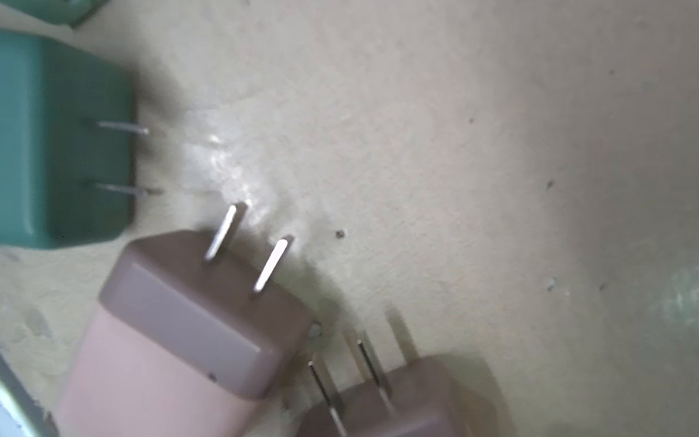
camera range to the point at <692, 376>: 9 cm
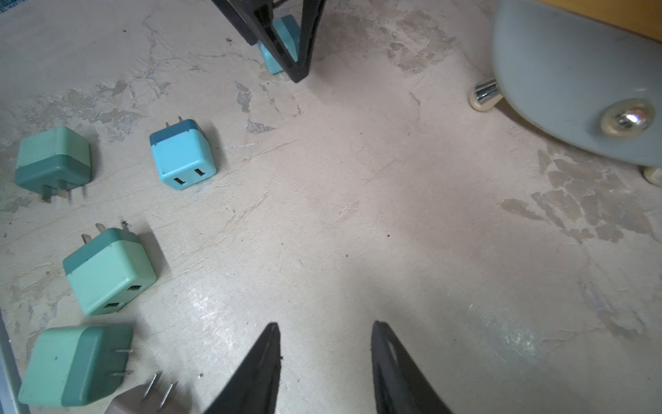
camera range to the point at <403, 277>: 18 cm
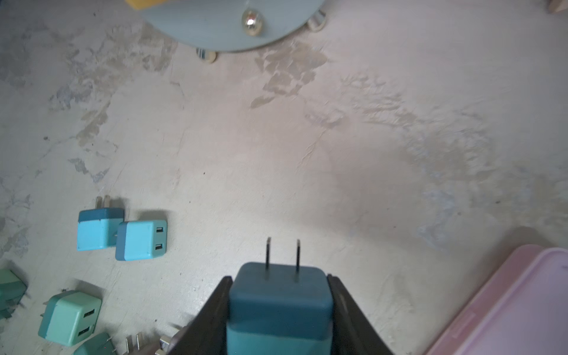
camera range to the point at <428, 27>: 25 cm
